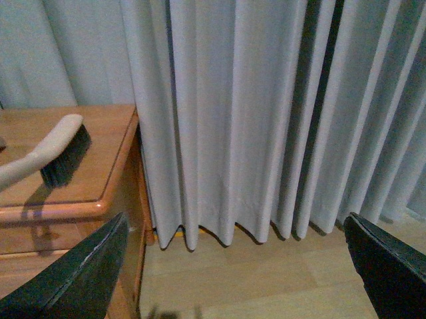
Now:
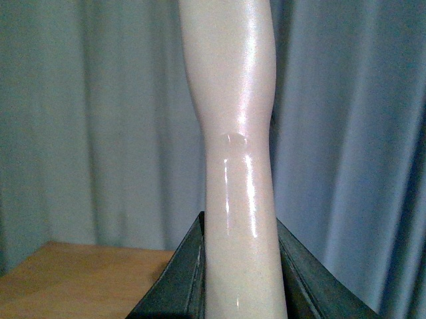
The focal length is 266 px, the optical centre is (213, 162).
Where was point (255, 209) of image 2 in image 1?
moved
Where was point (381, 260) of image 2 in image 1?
[365, 102]
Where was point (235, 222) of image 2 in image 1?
moved
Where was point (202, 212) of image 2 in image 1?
on the gripper
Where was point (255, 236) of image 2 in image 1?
moved
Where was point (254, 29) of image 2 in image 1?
out of view
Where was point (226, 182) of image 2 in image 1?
moved
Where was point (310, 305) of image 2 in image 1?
on the gripper
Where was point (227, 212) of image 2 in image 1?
moved
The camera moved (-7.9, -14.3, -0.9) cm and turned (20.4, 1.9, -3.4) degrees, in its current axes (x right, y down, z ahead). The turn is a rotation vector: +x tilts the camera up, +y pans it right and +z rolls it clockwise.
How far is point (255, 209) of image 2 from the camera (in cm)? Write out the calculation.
Same point in image 1: it moved, so can't triangulate
Estimated depth ≈ 8.1 cm
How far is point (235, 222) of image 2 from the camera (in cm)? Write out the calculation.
Same point in image 1: it moved, so can't triangulate
Estimated depth ≈ 7.9 cm
